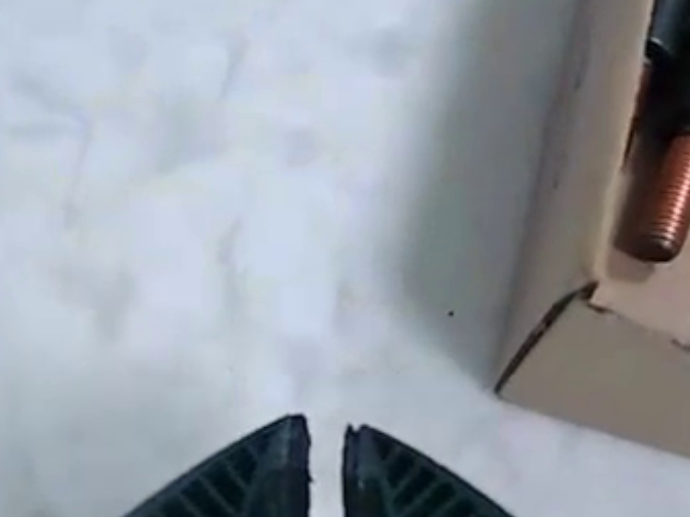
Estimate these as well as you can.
Tell me how far into the scene the point at 382,50 sits, measured from the camera. Give it in centimetres. Return JSON. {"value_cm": 20.7}
Tell me how far into the scene the point at 21,169 sits, measured from the camera. Give it in centimetres. Return JSON. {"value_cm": 18.6}
Tell me how far into the scene the point at 227,476 sits, measured from the camera. Give it in centimetres. Return JSON. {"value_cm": 12.2}
Tell me how far into the scene the point at 336,425 sits, measured from the camera. Give it in centimetres. Return JSON. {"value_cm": 16.9}
Tell me how far into the scene the point at 101,207 sits, measured from the camera. Give it in centimetres. Return JSON. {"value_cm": 18.4}
Tell me how far into the scene the point at 614,248 sits, measured from the camera. Give it in centimetres. Return JSON. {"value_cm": 18.9}
How far back from the lens is the point at 176,209 in centimetres? Return JSON. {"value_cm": 18.5}
How far apart, point to point, are the point at 101,207 and the point at 176,209 in centimetres? Return JSON. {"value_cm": 1.4}
